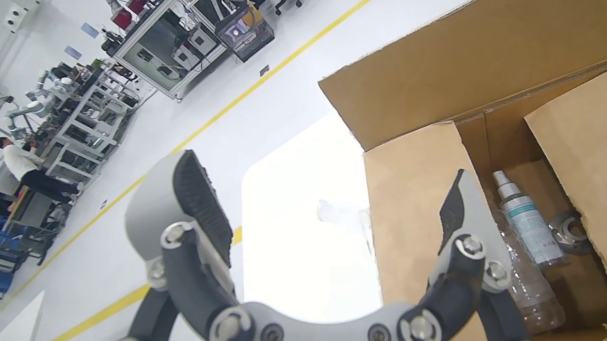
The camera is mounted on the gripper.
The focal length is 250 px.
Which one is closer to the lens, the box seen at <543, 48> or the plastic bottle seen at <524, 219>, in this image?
box

